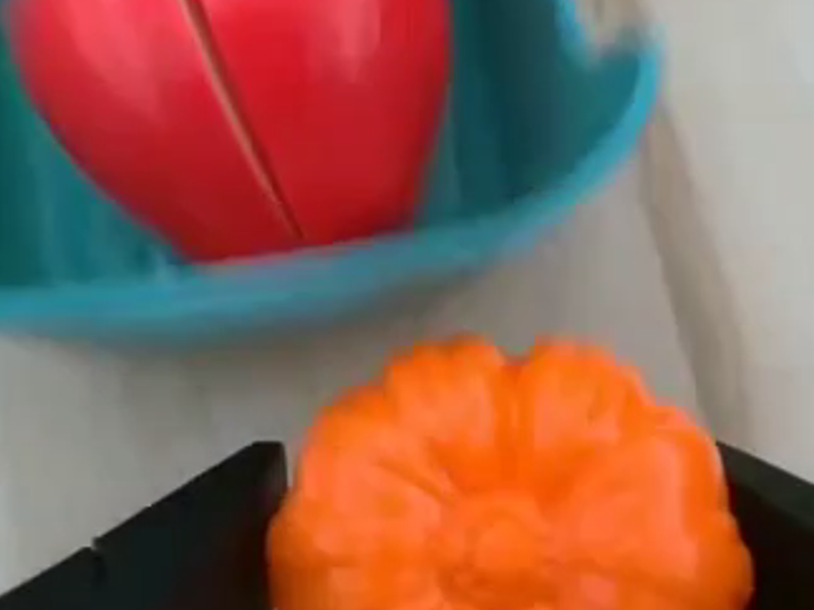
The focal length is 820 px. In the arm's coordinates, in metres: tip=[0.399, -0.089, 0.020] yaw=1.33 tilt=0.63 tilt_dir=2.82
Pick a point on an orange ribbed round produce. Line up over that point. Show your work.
Orange ribbed round produce: pixel (505, 550)
Where the gripper would land: (495, 485)
Error right in the image ~ -0.004 m
Error up in the image ~ -0.009 m
Image right, in the arm's axes = (cos(yaw), sin(yaw)) = (cos(1.33), sin(1.33)) = (0.238, 0.971)
Image up, in the arm's axes = (-sin(yaw), cos(yaw)) = (-0.971, 0.238)
Move = error right * image right + error up * image up = -0.004 * (0.238, 0.971) + (-0.009) * (-0.971, 0.238) = (0.008, -0.006) m
Target = tip + move = (0.399, -0.089) + (0.008, -0.006) = (0.407, -0.095) m
Length of the move = sqrt(0.008**2 + (-0.006)**2) = 0.010 m
Lined up before moving (within 0.02 m)? 0.010 < 0.02, so yes
